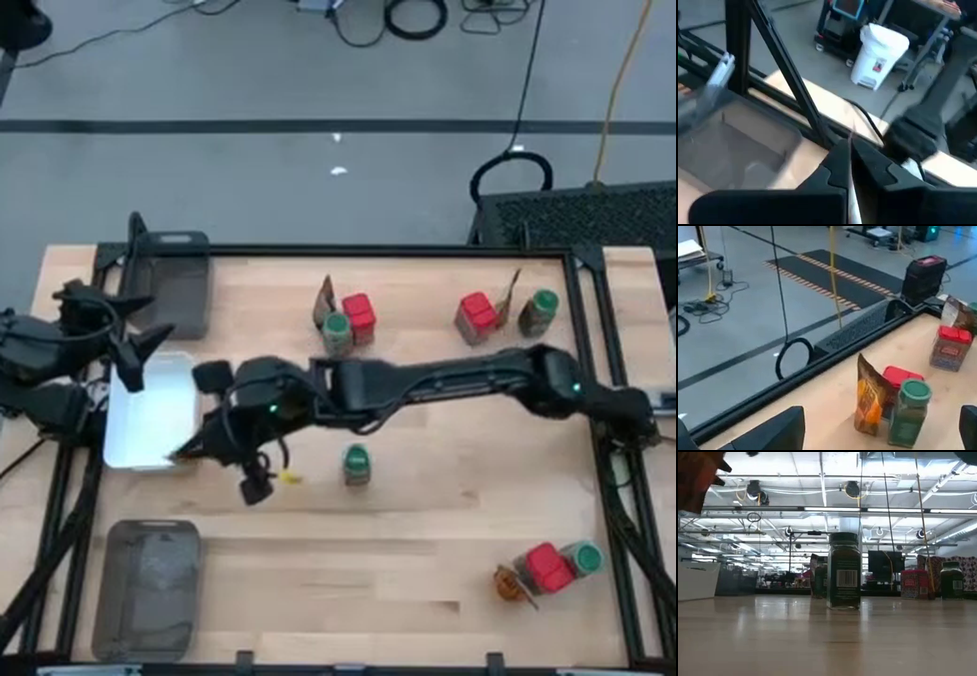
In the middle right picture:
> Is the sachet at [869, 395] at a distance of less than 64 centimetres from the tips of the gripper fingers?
Yes.
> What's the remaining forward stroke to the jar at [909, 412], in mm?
260 millimetres.
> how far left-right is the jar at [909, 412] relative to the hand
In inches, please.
Right: 2.7 inches.
